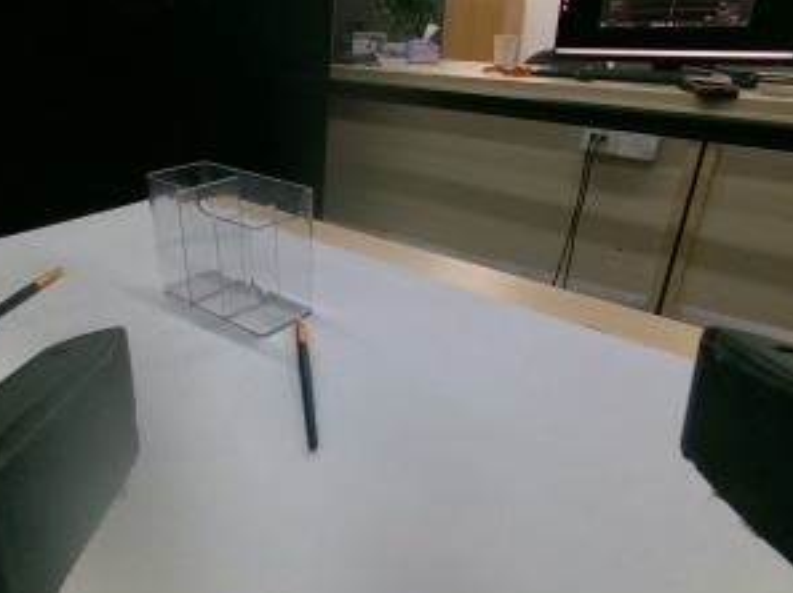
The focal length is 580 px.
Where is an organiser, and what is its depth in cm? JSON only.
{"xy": [249, 244], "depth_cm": 39.4}
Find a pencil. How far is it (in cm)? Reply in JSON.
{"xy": [54, 273], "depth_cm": 51.8}
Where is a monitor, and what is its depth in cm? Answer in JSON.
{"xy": [668, 28], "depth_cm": 154.2}
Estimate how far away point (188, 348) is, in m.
0.413
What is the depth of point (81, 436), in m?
0.071
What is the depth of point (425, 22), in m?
2.011
